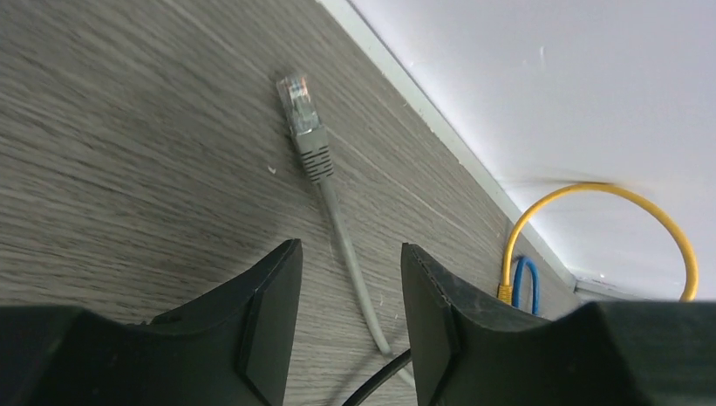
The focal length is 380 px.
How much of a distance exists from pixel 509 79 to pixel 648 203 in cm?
16.1

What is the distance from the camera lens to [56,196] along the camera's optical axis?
0.102 m

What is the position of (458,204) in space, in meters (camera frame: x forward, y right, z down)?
(0.270, 0.072, 0.001)

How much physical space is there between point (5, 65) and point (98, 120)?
0.072ft

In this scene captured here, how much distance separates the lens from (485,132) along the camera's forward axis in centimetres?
25.7

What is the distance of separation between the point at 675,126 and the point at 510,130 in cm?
8.4

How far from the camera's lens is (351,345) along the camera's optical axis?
206 mm

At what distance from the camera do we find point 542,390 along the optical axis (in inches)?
1.69

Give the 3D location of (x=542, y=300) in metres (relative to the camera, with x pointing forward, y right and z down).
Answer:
(0.460, 0.226, 0.120)

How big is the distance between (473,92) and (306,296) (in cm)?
14.6

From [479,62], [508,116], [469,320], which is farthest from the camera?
[508,116]

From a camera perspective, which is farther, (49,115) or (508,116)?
(508,116)

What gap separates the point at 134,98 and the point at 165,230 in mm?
42

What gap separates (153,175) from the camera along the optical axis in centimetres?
11.9

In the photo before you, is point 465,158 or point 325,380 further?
point 465,158

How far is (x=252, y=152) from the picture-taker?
0.471 feet

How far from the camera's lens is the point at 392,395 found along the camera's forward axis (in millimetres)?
243

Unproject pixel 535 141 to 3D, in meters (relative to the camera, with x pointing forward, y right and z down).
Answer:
(0.247, 0.117, -0.040)

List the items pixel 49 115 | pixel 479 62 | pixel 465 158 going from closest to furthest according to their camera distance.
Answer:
pixel 49 115, pixel 479 62, pixel 465 158

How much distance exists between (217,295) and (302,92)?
93 mm

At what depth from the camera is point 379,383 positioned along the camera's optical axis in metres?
0.213

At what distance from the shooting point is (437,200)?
0.814ft
